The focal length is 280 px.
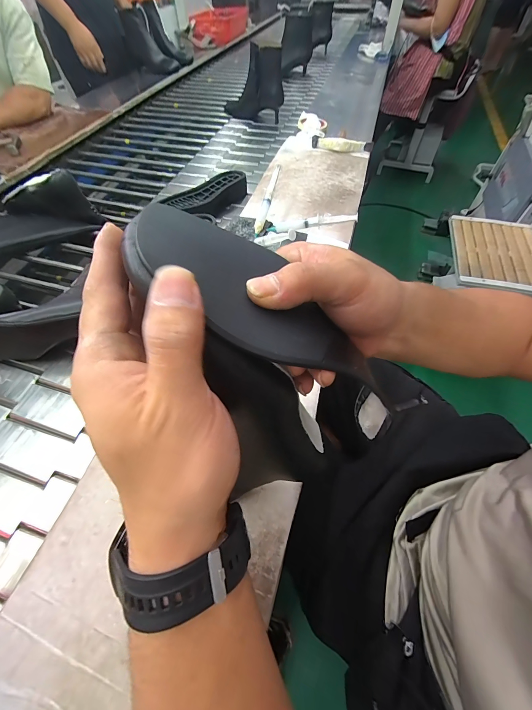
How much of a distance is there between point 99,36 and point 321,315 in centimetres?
202.4

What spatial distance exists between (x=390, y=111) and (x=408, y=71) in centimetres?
21.7

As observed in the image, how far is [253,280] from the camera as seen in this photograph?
0.523ft

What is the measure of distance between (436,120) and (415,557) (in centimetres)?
268.8

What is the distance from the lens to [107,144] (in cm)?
101.3

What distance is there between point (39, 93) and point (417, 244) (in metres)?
1.91

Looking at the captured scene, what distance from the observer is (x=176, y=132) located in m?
1.05

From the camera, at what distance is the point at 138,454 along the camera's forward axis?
0.367ft

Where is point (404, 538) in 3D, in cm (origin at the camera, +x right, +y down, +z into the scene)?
(17.8, 23.5, 36.5)

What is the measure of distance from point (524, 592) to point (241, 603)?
0.23 meters

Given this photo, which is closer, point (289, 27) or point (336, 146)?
point (336, 146)

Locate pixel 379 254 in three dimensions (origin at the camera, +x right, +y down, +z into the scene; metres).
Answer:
(0.698, -0.616, 1.747)

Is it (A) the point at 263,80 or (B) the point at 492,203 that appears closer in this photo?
(A) the point at 263,80

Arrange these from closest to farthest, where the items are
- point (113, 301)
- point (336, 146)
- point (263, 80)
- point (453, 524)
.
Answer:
point (113, 301) < point (453, 524) < point (336, 146) < point (263, 80)

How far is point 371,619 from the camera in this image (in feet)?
1.14

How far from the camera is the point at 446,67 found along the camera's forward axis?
1.67 m

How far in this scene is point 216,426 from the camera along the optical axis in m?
0.12

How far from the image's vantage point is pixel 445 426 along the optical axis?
465 mm

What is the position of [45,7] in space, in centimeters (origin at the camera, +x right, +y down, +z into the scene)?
(-88.5, -139.0, 113.9)

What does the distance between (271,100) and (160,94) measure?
0.66 meters

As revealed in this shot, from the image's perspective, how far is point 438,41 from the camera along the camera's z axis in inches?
61.74

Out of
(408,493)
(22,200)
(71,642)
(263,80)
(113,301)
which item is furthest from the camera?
(263,80)

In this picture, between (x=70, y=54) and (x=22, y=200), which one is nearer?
(x=22, y=200)
